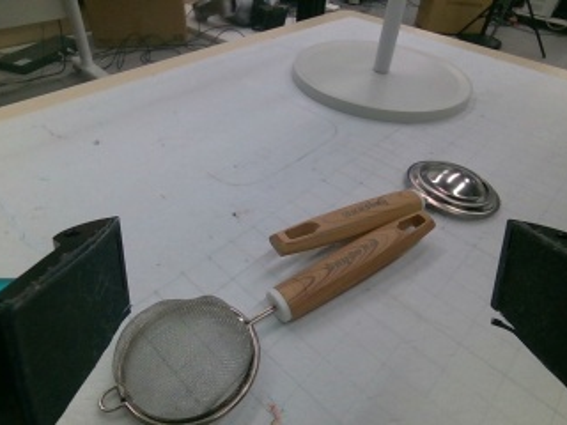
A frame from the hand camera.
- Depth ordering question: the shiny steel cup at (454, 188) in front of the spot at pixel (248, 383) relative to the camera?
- nope
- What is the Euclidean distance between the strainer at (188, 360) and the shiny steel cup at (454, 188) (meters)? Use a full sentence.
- The distance separating the strainer at (188, 360) and the shiny steel cup at (454, 188) is roughly 0.233 meters.
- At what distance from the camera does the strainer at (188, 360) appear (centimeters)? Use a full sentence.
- The strainer at (188, 360) has a depth from the camera of 19.3 centimeters.
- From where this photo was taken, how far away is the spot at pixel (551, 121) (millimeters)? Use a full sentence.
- Looking through the camera, the spot at pixel (551, 121) is about 420 millimeters away.
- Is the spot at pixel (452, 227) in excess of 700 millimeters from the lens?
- nope
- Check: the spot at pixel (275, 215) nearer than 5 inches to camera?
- nope
